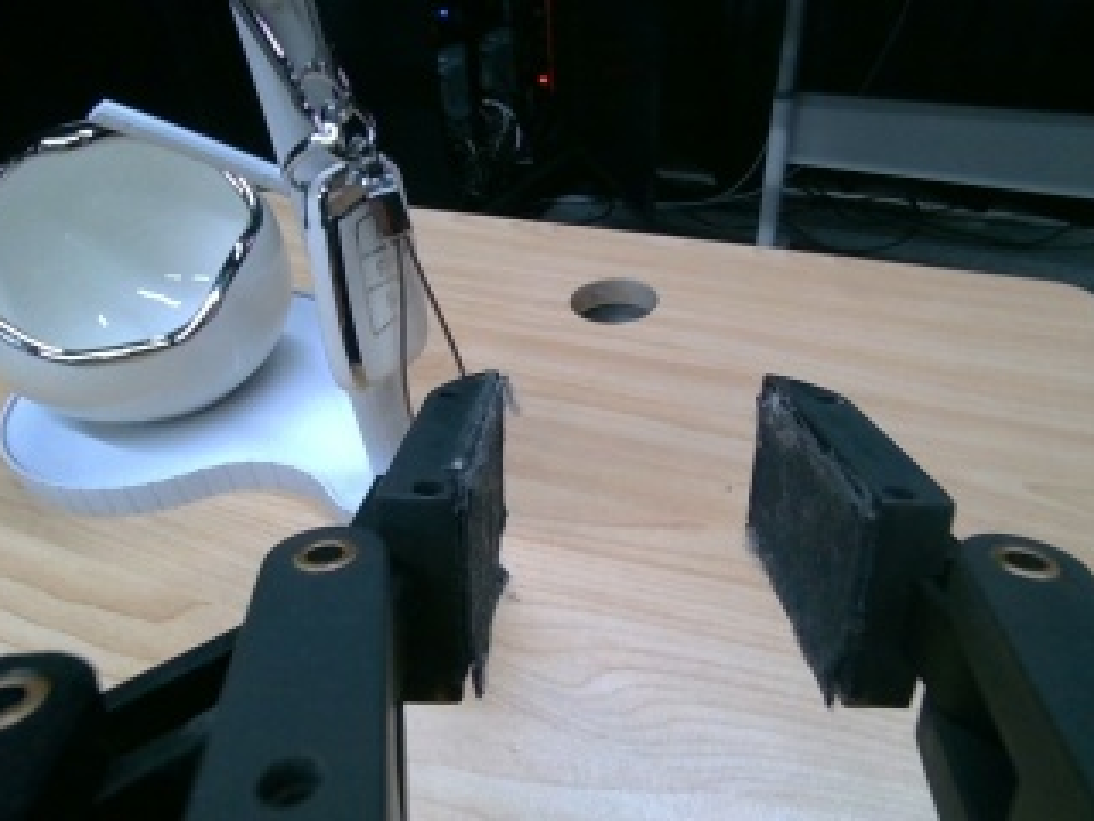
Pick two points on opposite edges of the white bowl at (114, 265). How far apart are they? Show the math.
True span: about 13.1 cm
Edge pixels: (8, 164), (230, 386)
Apparent span = sqrt((230 - 8)^2 + (386 - 164)^2) = 314 px
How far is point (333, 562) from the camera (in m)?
0.069
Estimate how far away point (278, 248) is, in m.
0.330
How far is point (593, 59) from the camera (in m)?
1.674
